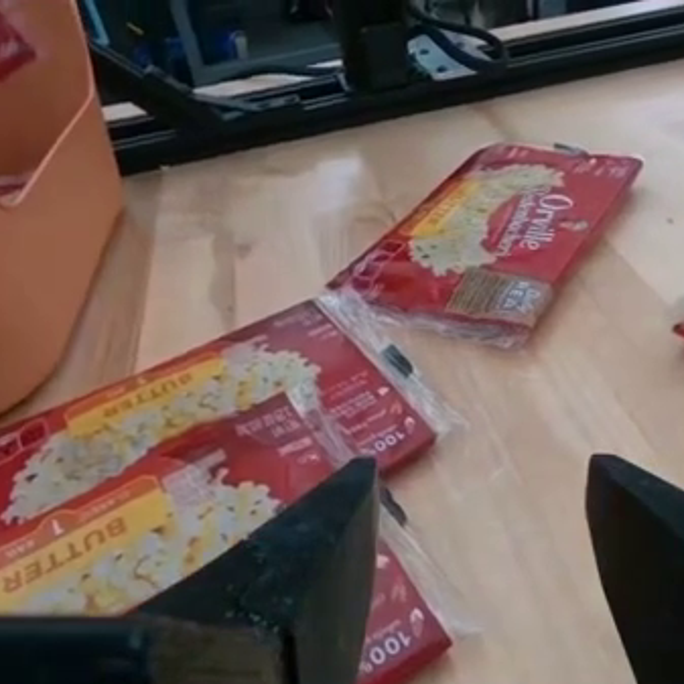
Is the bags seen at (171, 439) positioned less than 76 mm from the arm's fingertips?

Nope

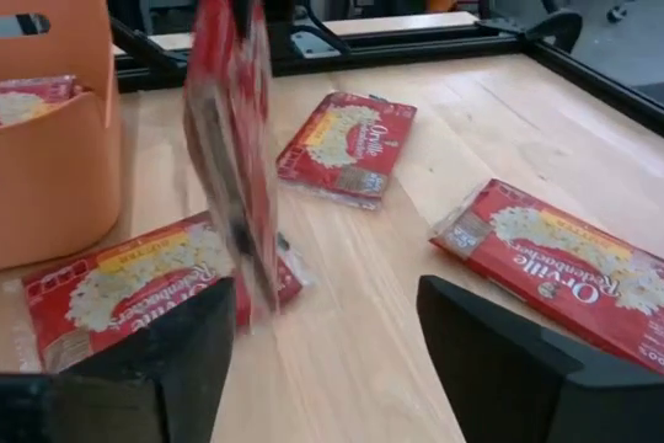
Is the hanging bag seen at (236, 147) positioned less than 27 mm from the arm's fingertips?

Nope

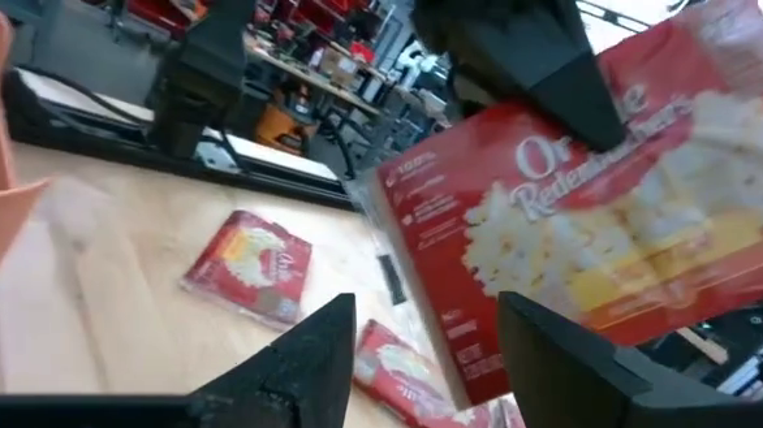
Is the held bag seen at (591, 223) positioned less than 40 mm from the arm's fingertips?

Nope

